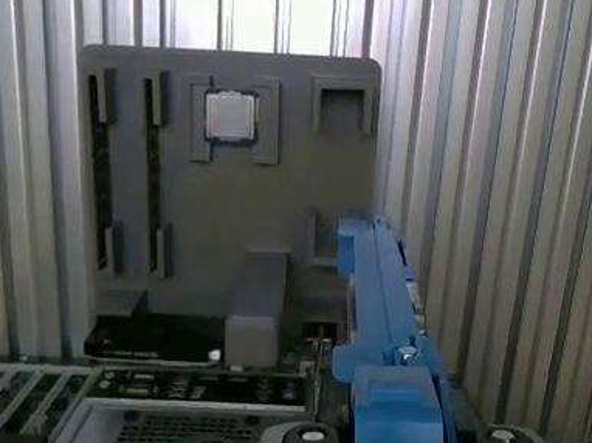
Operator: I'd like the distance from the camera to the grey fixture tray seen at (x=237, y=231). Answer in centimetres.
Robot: 45.8
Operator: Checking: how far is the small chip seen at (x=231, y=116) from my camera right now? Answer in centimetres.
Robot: 42.4
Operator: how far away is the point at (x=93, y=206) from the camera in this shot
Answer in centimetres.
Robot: 43.5
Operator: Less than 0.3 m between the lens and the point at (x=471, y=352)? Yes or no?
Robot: No.
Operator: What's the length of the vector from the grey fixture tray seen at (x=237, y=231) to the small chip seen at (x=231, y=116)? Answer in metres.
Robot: 0.086
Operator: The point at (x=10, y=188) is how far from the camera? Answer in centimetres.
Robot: 46.0
